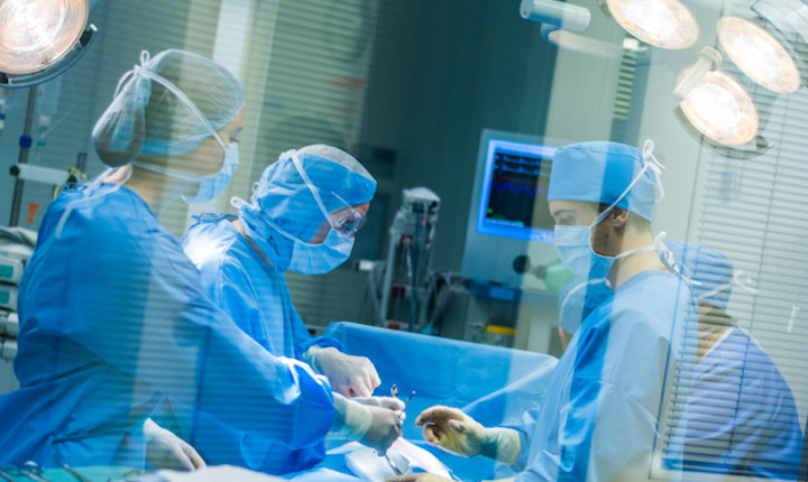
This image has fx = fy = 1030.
From the camera's point of view, which is nearer: the blue surgical mask at pixel 581,242 or the surgical mask at pixel 204,182?
The surgical mask.
What's the biggest dimension of the blue surgical mask at pixel 581,242? Report lengths in m. No need to be exact.
Around 0.3 metres.
Between the surgical glove at pixel 467,435 and the hair net at pixel 165,108, which is further from where the shot was taken?
The surgical glove.
the depth at the surgeon in blue gown at pixel 260,259? Report lengths in m. No need to be exact.
Around 1.8 metres.
